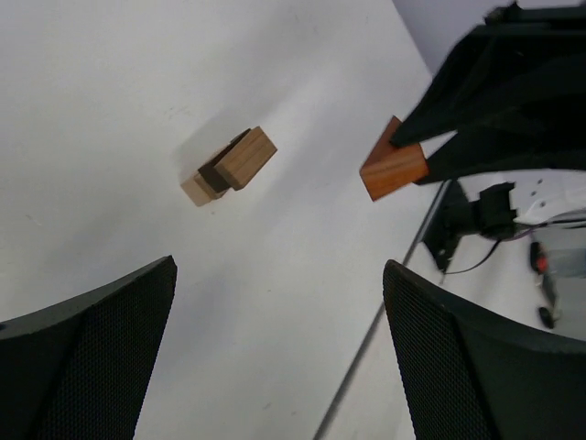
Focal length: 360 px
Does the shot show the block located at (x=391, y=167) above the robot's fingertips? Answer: yes
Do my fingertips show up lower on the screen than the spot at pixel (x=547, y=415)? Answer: no
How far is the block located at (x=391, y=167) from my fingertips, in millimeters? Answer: 115 mm
